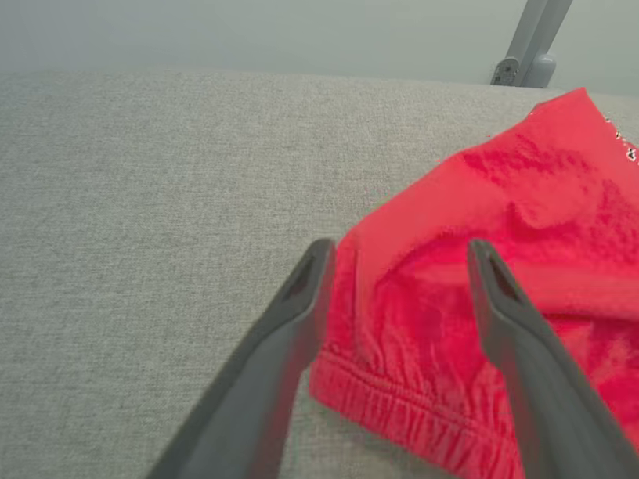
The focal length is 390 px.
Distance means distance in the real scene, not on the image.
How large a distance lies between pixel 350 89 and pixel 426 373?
0.602 feet

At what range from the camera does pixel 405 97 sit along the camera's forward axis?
0.801 ft

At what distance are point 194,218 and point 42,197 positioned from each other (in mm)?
75

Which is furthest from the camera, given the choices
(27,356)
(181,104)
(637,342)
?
(181,104)

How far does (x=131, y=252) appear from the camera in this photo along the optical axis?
0.188 meters

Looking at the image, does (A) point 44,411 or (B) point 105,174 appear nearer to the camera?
(A) point 44,411

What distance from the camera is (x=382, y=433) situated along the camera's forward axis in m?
0.138

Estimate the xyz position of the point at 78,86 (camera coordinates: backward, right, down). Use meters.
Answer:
(-0.252, -0.143, -0.092)

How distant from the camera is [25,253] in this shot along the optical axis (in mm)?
190

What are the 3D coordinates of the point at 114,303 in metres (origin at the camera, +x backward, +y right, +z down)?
(-0.175, -0.084, 0.027)

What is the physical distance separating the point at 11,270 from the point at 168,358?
8.4cm

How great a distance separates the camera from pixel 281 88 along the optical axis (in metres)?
0.251

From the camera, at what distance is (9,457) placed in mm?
147

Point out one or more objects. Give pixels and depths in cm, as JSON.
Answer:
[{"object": "elastic waistband", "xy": [397, 407], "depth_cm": 14.1}]

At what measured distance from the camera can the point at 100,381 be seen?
0.159 meters

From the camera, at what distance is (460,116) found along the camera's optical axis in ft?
0.768

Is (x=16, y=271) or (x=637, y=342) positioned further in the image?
(x=16, y=271)

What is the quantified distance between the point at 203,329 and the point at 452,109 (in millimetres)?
194
